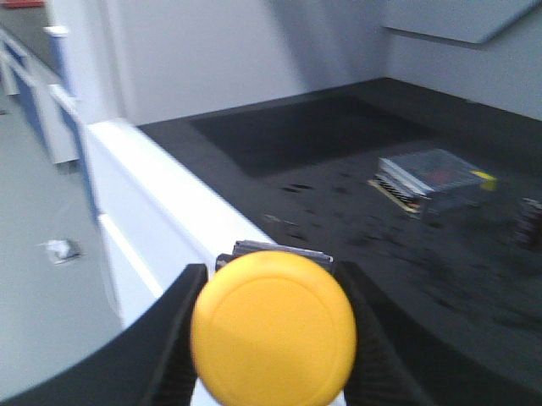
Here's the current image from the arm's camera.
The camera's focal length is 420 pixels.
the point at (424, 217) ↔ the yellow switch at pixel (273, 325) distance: 48.2 cm
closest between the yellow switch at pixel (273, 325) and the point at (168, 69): the yellow switch at pixel (273, 325)
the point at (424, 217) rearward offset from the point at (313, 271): 43.6 cm
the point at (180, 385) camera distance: 8.6 cm
